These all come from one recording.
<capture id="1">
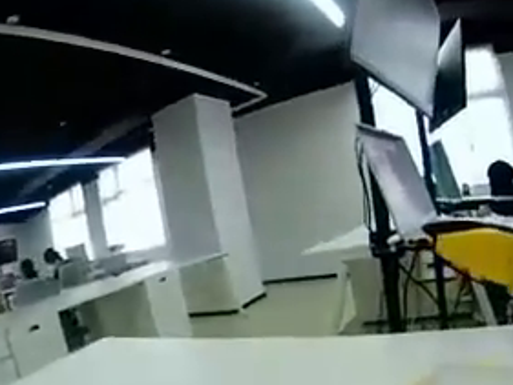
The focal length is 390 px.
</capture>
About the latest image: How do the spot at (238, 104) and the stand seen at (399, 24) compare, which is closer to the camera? The closer one is the stand seen at (399, 24).
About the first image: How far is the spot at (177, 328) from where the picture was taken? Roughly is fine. 10 ft.
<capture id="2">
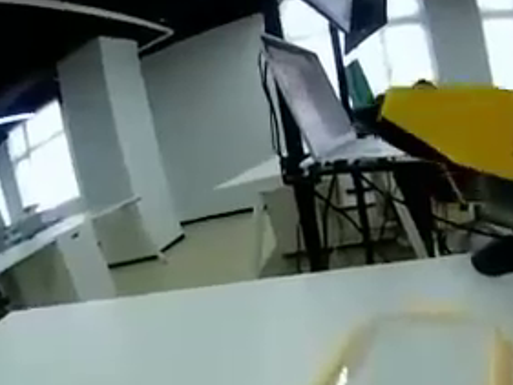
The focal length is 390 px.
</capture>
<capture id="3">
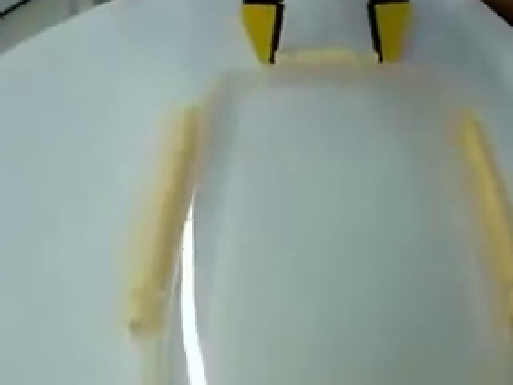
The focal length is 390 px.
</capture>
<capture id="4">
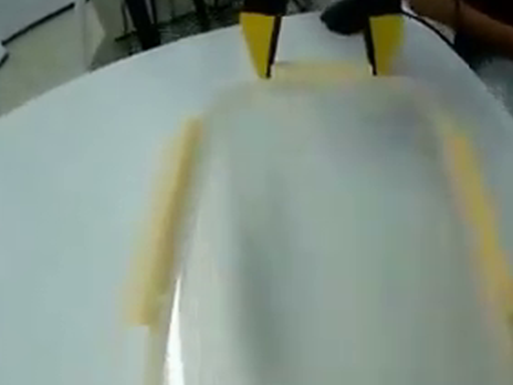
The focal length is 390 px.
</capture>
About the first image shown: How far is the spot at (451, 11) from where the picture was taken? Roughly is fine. Looks like 11 ft.
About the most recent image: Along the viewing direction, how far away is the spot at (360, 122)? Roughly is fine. Depth: 1 ft.
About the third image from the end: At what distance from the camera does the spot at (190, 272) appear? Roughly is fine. It's about 10 ft away.
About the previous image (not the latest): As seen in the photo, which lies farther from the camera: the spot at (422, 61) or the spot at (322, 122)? That would be the spot at (422, 61).
